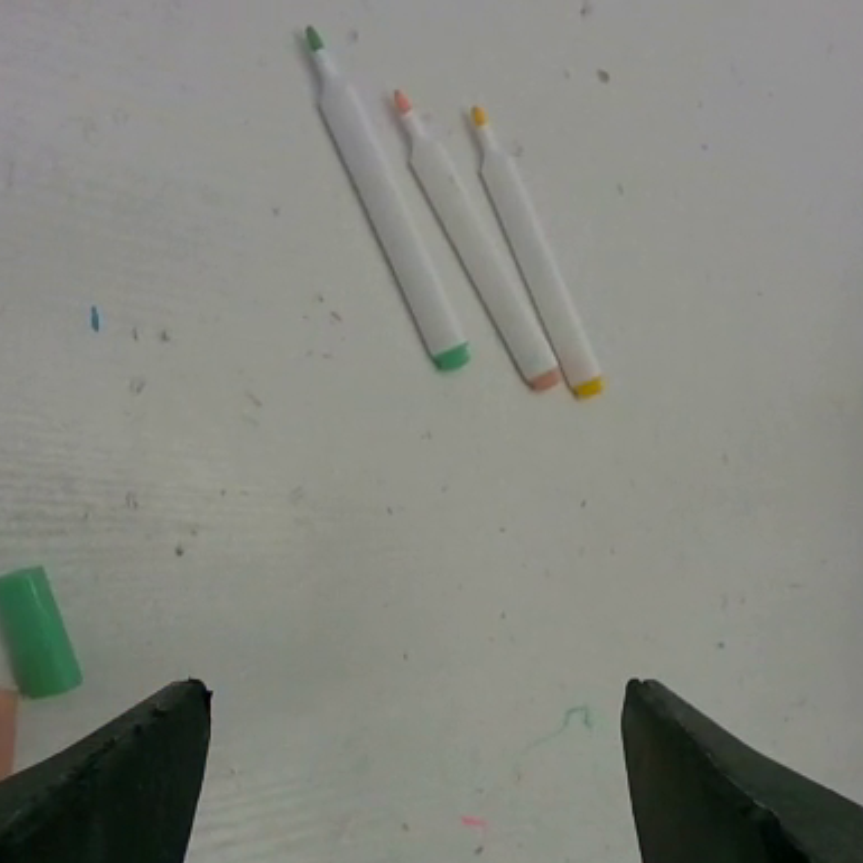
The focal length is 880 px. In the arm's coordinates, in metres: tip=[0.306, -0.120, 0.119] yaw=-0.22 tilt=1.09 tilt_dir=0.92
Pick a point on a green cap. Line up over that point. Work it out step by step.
Green cap: pixel (30, 622)
Going straight down, the gripper lands at: (182, 664)
Offset right in the image: about -0.039 m
Offset up in the image: about 0.011 m
Image right, in the arm's axes = (cos(yaw), sin(yaw)) = (cos(-0.22), sin(-0.22)) = (0.976, -0.218)
Image up, in the arm's axes = (-sin(yaw), cos(yaw)) = (0.218, 0.976)
Move = offset right * image right + offset up * image up = -0.039 * (0.976, -0.218) + 0.011 * (0.218, 0.976) = (-0.036, 0.019) m
Goal = tip + move = (0.306, -0.120) + (-0.036, 0.019) = (0.270, -0.101) m
Distance to move = sqrt((-0.036)^2 + 0.019^2) = 0.041 m
Lined up before moving (within 0.02 m)? 0.041 >= 0.02, so no
